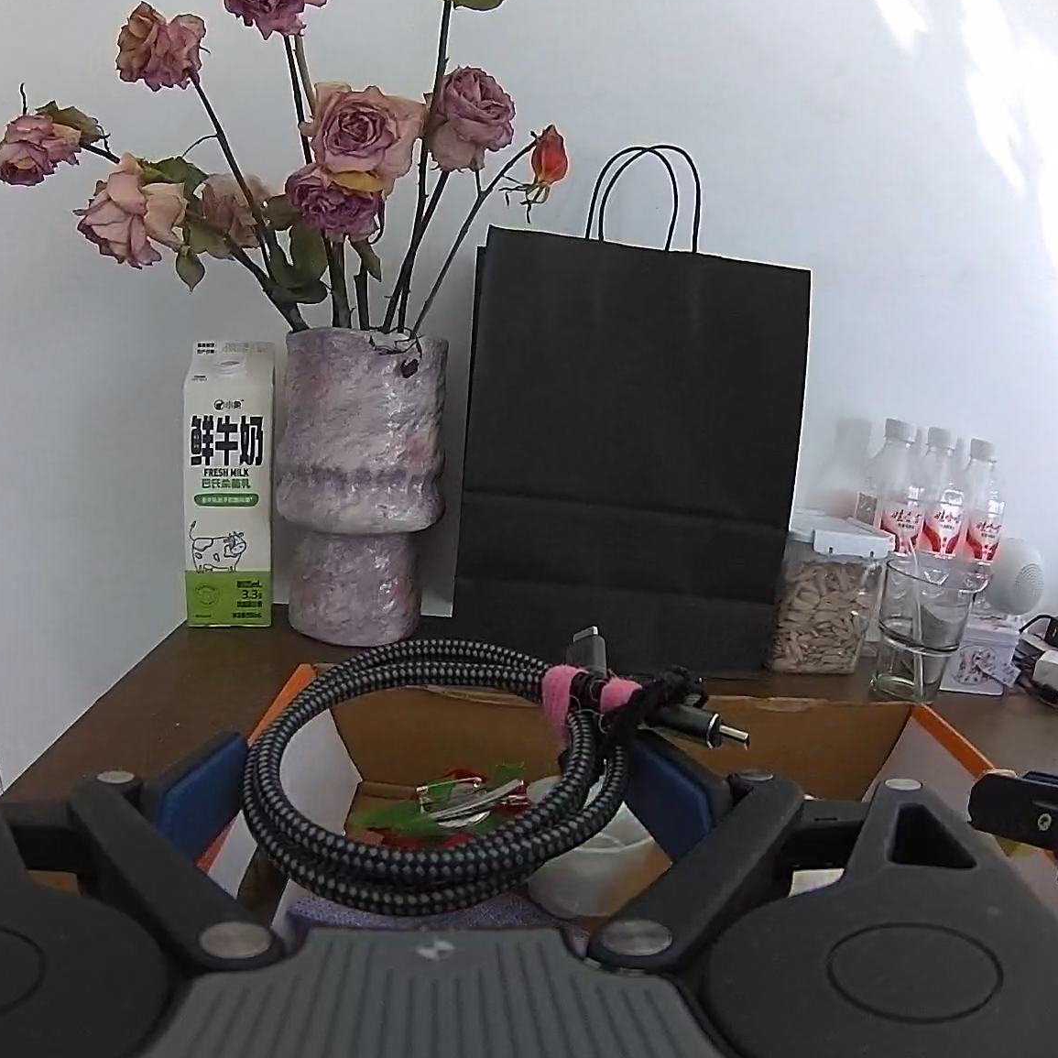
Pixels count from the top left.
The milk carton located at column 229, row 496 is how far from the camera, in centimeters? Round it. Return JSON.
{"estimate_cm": 52}
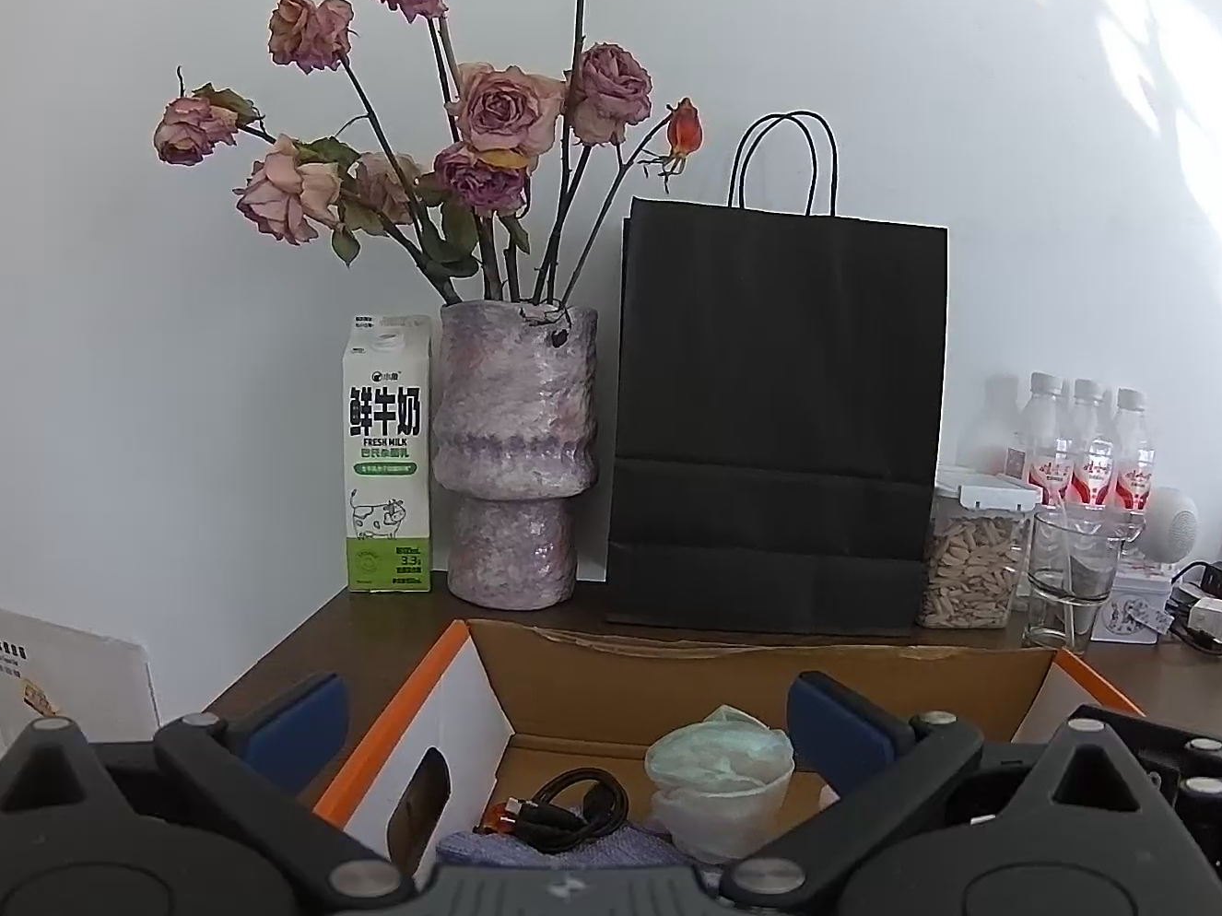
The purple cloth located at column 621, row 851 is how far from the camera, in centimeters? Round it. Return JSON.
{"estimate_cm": 26}
